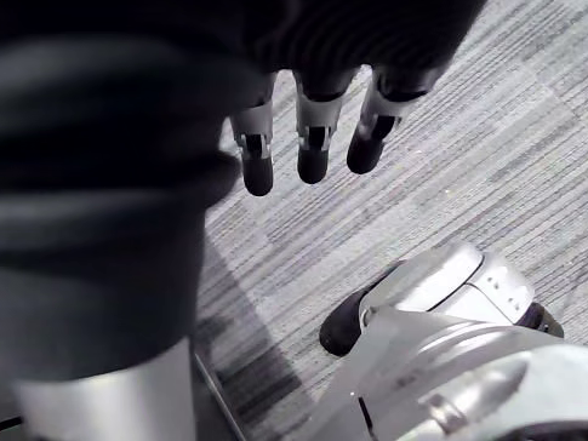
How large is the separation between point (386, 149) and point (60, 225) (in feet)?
2.15

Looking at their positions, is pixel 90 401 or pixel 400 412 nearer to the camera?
pixel 90 401

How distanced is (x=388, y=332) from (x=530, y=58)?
23.63 inches

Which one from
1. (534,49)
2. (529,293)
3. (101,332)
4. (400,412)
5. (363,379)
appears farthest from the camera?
(534,49)

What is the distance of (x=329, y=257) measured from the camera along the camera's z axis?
25.68 inches

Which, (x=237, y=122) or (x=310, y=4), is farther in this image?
(x=237, y=122)

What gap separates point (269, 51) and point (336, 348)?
0.59 m

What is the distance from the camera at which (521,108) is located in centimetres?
64.7

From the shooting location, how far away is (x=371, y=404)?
14.6 centimetres

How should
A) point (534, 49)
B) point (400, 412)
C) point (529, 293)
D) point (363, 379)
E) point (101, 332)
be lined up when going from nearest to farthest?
point (101, 332) < point (400, 412) < point (363, 379) < point (529, 293) < point (534, 49)

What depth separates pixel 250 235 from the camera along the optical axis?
0.68m

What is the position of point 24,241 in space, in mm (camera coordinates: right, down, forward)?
(-40, 3, 51)

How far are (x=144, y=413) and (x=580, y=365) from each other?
133mm

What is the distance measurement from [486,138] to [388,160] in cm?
15.5

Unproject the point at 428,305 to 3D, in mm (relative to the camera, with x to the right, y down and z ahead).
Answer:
(128, 83, 357)

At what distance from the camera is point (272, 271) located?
662mm

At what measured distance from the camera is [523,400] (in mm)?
112

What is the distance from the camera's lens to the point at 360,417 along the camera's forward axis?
0.460ft

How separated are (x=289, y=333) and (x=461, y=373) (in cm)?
52.7

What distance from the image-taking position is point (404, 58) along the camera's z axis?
0.08 metres

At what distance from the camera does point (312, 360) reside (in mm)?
614

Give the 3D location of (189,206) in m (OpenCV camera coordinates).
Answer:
(-0.018, -0.002, 0.062)
